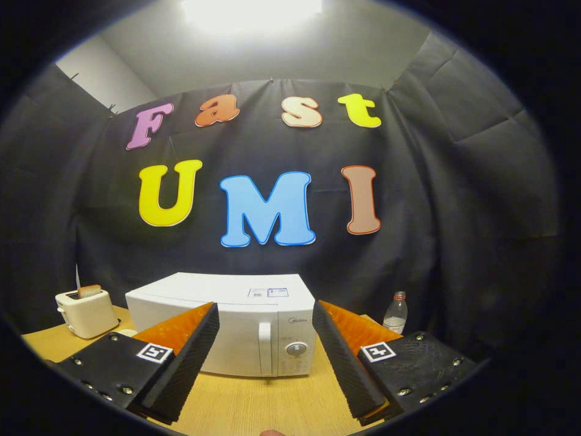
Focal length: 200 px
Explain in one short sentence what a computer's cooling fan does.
It moves air through the computer to keep its parts from overheating.
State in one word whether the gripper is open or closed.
Open
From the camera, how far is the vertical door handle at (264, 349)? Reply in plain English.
The vertical door handle at (264, 349) has a depth from the camera of 11.1 in.
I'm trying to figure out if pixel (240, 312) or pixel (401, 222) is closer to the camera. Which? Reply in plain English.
In this photo, of pixel (240, 312) and pixel (401, 222), the one closer to the camera is pixel (240, 312).
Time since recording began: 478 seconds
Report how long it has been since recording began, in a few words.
478 seconds
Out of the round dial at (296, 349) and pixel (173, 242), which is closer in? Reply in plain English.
Of the round dial at (296, 349) and pixel (173, 242), nearest the camera position is the round dial at (296, 349).
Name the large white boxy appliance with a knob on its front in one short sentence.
It is a microwave oven.
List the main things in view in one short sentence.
There is a microwave, a toaster with bread, a bottle, colorful letters on a black backdrop, a wooden table and the gripper's jaws.
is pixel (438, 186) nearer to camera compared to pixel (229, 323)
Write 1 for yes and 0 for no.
0
